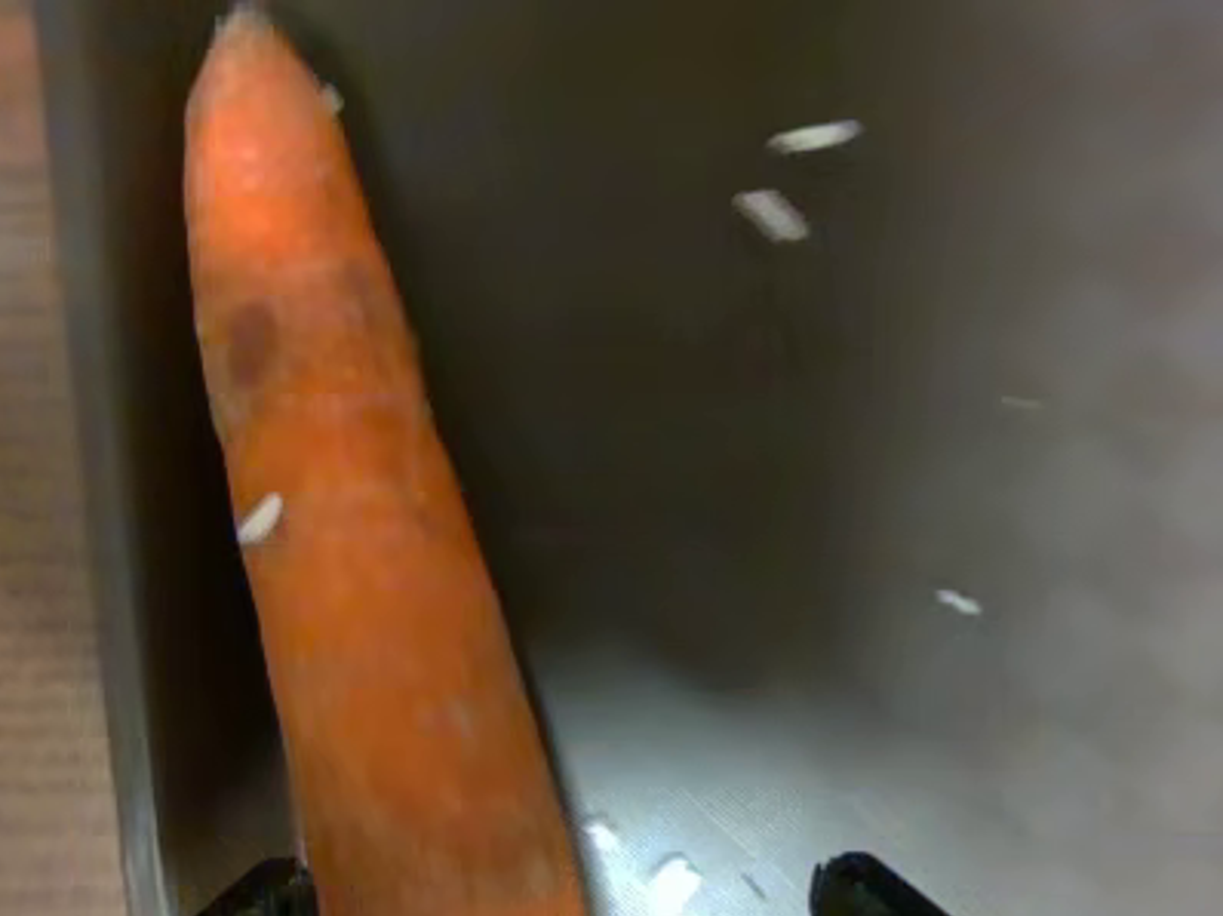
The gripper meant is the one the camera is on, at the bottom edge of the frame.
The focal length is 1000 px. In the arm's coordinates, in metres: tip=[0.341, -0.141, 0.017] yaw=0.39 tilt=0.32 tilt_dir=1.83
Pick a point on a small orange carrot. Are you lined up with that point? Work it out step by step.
Small orange carrot: at (361, 616)
Going straight down, the gripper lands at: (556, 907)
Offset right in the picture ~ -0.018 m
Offset up in the picture ~ 0.028 m
Picture right, in the arm's axes = (cos(yaw), sin(yaw)) = (cos(0.39), sin(0.39)) = (0.925, 0.380)
Picture up, in the arm's axes = (-sin(yaw), cos(yaw)) = (-0.380, 0.925)
Move = offset right * picture right + offset up * picture up = -0.018 * (0.925, 0.380) + 0.028 * (-0.380, 0.925) = (-0.027, 0.019) m
Goal = tip + move = (0.341, -0.141) + (-0.027, 0.019) = (0.314, -0.122) m
Length of the move = sqrt((-0.027)**2 + 0.019**2) = 0.033 m
Lined up (within 0.02 m)? 0.033 >= 0.02, so no
